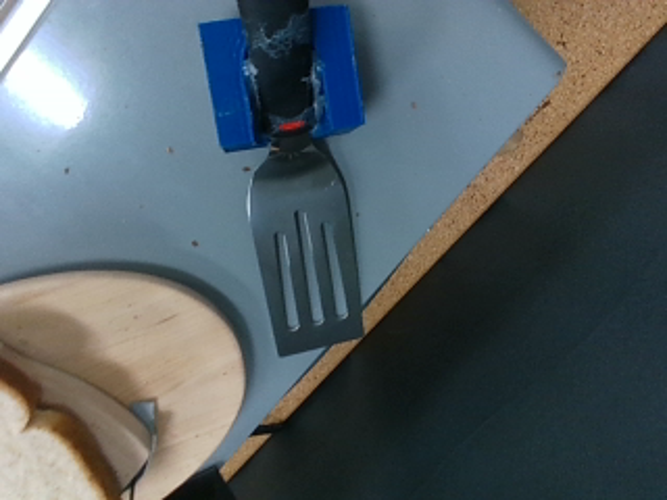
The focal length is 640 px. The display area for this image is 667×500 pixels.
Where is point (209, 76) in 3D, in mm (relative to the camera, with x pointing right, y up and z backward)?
(-44, 56, -208)

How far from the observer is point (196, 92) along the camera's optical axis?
25.0 centimetres

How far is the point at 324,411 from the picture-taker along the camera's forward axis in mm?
557

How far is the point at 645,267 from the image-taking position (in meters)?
0.394

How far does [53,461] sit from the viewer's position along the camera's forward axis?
0.744ft

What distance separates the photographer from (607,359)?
372mm

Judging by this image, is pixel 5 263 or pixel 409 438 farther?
pixel 409 438

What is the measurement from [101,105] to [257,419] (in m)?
0.160

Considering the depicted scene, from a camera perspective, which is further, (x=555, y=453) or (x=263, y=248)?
(x=555, y=453)

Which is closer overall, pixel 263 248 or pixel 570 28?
pixel 263 248

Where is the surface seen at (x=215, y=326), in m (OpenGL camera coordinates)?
(-0.054, -0.033, -0.270)

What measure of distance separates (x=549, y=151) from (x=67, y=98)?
1.357ft

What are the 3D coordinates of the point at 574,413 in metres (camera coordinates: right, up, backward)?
(0.131, -0.094, -0.365)

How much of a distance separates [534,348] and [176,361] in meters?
0.245

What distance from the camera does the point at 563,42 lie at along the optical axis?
0.520m

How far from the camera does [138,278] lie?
258 mm

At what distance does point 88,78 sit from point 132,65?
0.055ft

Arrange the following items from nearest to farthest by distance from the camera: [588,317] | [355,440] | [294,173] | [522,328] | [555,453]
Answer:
1. [294,173]
2. [555,453]
3. [588,317]
4. [522,328]
5. [355,440]

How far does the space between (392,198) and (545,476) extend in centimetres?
18.6

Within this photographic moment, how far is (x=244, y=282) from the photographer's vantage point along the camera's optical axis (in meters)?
0.282

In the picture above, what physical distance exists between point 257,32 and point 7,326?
15.3cm

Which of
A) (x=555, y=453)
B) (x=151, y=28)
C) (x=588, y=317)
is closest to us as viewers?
(x=151, y=28)

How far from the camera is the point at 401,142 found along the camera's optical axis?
0.897 ft
